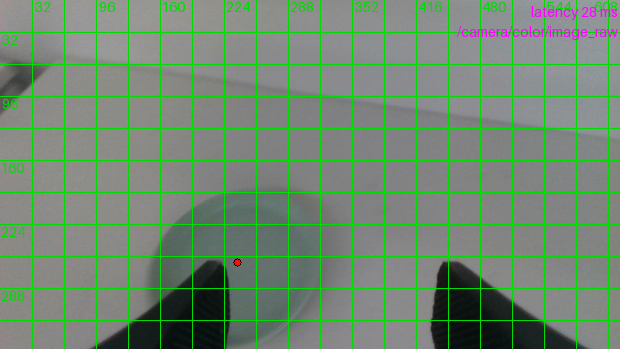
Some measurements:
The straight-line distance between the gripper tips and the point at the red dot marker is 16 inches.
